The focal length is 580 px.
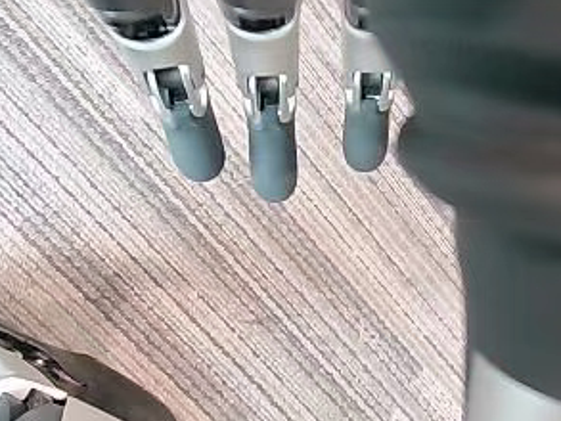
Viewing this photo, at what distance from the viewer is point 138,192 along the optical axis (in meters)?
0.444

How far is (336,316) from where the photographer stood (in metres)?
0.479

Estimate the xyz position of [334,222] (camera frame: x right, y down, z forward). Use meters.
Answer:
(0.046, 0.011, 0.493)

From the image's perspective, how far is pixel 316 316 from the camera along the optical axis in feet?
1.554

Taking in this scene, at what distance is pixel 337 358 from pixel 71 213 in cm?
23.8

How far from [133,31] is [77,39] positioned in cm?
36.0

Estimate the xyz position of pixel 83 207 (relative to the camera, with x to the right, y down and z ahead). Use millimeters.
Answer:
(-144, -1, 430)

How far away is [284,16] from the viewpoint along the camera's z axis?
113 mm

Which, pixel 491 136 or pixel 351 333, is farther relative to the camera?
pixel 351 333

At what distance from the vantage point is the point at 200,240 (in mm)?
451

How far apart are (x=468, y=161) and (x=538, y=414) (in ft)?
0.088

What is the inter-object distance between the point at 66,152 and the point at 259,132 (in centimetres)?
31.3

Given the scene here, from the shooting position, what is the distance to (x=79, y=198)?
0.431m

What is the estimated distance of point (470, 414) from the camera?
67 millimetres

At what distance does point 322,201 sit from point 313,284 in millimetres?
71

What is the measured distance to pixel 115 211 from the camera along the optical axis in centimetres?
43.6

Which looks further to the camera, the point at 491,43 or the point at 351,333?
the point at 351,333

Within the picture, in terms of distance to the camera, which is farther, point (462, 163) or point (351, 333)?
point (351, 333)

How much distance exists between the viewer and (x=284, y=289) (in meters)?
0.467

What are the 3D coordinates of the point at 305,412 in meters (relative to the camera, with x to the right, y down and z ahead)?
(0.020, 0.165, 0.455)
